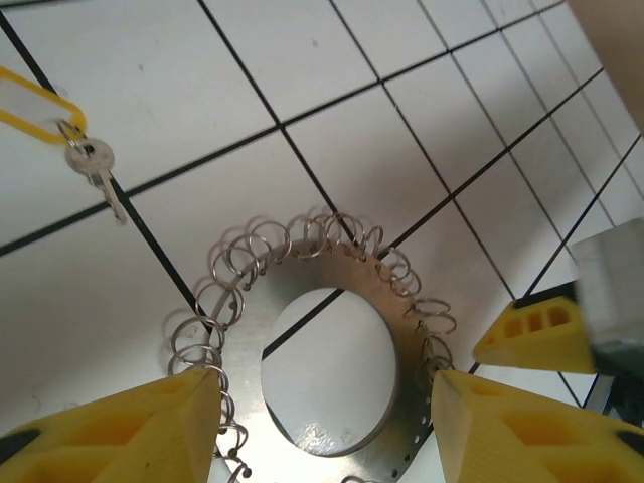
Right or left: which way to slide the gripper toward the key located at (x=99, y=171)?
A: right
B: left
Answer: B: left
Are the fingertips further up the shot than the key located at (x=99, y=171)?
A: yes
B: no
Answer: B: no
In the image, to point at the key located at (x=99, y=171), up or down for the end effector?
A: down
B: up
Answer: B: up
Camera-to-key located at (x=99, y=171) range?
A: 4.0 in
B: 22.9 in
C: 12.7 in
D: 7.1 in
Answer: D: 7.1 in
